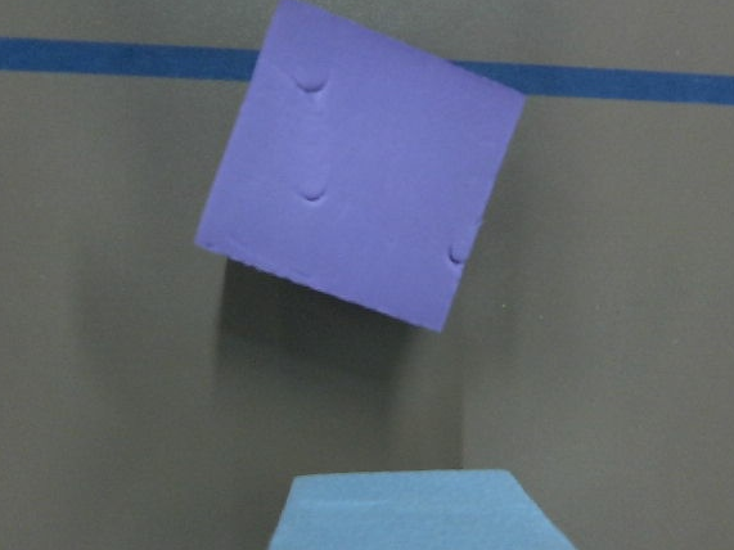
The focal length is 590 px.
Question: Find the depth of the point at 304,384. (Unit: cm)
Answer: 19.7cm.

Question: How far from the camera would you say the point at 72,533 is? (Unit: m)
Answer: 0.193m.

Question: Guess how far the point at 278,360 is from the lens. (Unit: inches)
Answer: 7.7in.

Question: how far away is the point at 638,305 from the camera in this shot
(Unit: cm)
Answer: 20.8cm.

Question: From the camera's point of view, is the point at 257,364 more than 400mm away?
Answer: No.

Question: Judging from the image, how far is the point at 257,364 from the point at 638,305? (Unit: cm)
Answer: 13.3cm.

